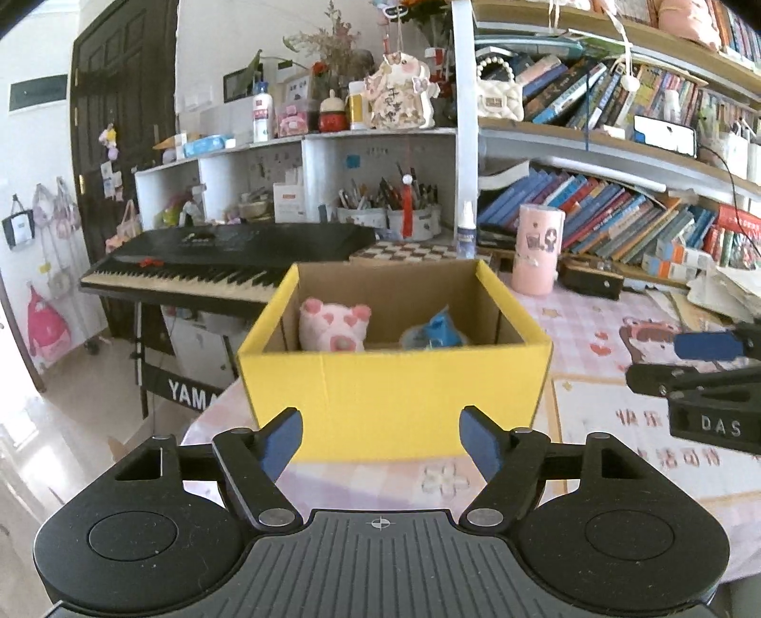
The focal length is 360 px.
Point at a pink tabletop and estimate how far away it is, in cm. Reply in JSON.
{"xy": [595, 381], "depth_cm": 38.4}
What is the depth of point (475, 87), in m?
0.571
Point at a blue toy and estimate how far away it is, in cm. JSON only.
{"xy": [440, 333], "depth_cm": 39.3}
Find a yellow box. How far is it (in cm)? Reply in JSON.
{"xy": [395, 395], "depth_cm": 25.9}
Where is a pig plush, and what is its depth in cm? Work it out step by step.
Pixel: (334, 324)
Edges: (298, 323), (367, 329)
Size in pixels = sqrt((367 - 298)^2 + (329 - 323)^2) = 69 px
Actual size ≈ 7.9 cm
Depth = focal length * actual size / size in pixels = 360 * 7.9 / 69 = 41.2 cm
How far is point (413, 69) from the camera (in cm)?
57.7
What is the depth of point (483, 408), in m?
0.269
